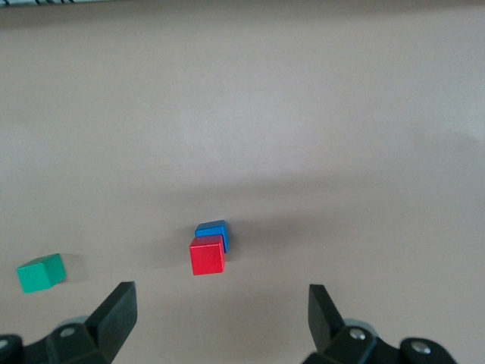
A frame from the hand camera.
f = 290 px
width of the red block at 208,258 in scene = 5cm
